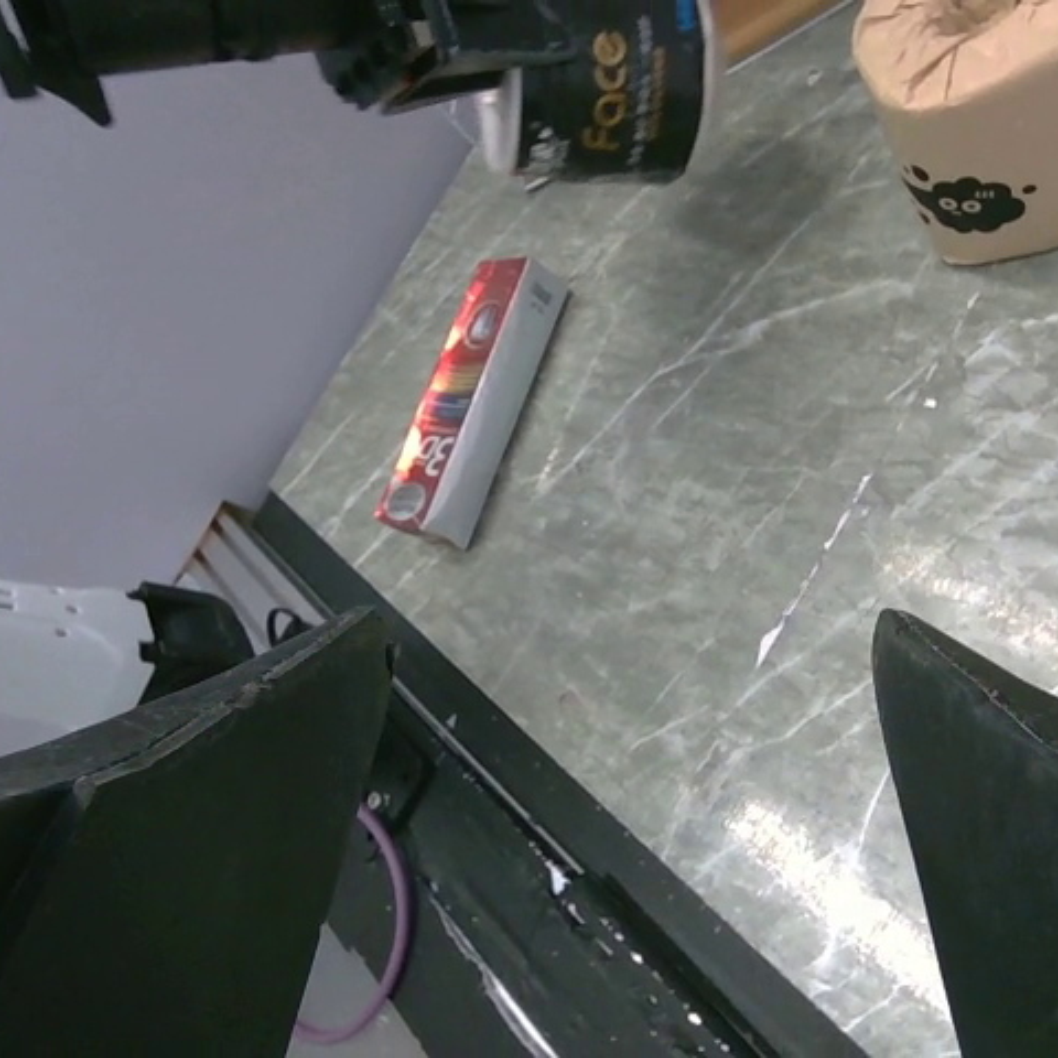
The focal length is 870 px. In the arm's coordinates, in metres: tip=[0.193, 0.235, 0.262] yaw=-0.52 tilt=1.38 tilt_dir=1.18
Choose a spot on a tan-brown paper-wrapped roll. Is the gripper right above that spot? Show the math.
Tan-brown paper-wrapped roll: at (1017, 104)
Spot straight below the gripper: (1016, 811)
Gap right in the image: about 0.071 m
Gap up in the image: about 0.245 m
Image right, in the arm's axes = (cos(yaw), sin(yaw)) = (cos(-0.52), sin(-0.52)) = (0.868, -0.497)
Image up, in the arm's axes = (-sin(yaw), cos(yaw)) = (0.497, 0.868)
Move = gap right * image right + gap up * image up = 0.071 * (0.868, -0.497) + 0.245 * (0.497, 0.868) = (0.183, 0.177) m
New position = tip + move = (0.193, 0.235) + (0.183, 0.177) = (0.376, 0.412) m
Length of the move = sqrt(0.183^2 + 0.177^2) = 0.255 m
Lined up (within 0.02 m)? 0.255 >= 0.02, so no
